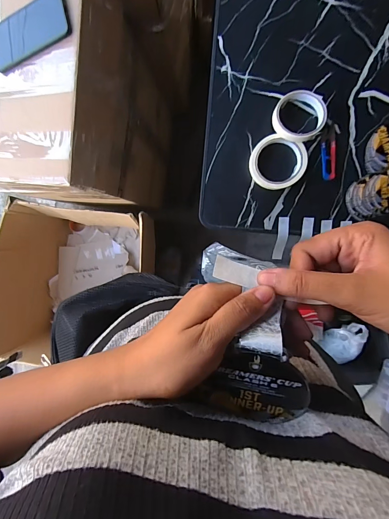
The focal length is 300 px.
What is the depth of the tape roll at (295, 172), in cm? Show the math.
Endpoints: (248, 162), (308, 162)
Real size ~ 11.0 cm
Apparent size = 308 - 248 = 60 px
Distance from the camera = focal length * real size / apparent size = 300 * 11.0 / 60 = 55.0 cm
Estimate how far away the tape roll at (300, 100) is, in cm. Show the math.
Endpoints: (271, 116), (327, 116)
Real size ~ 9.9 cm
Apparent size = 327 - 271 = 56 px
Distance from the camera = focal length * real size / apparent size = 300 * 9.9 / 56 = 53.0 cm
